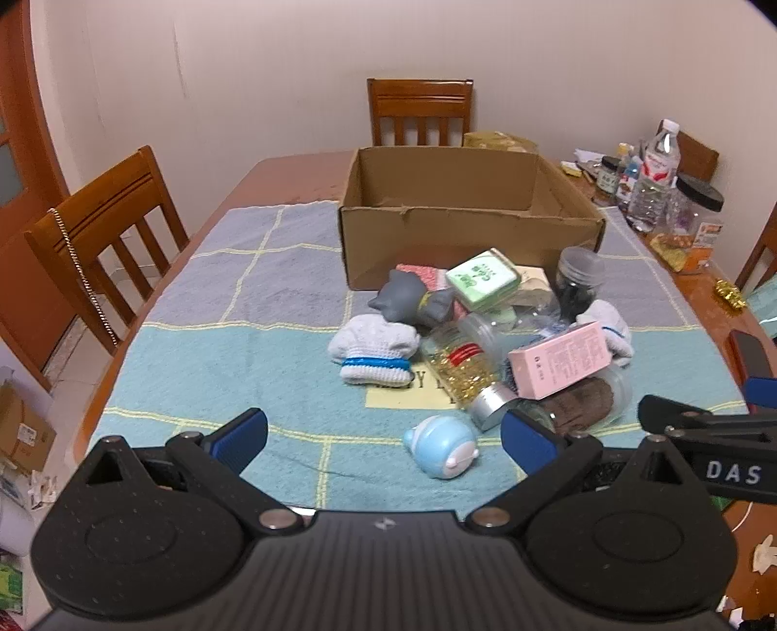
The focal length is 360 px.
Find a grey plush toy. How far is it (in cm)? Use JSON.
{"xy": [406, 301], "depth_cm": 32.8}
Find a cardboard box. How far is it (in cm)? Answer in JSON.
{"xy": [540, 218], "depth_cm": 33.7}
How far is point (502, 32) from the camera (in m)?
0.951
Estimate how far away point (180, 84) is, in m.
1.059
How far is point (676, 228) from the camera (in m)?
0.431
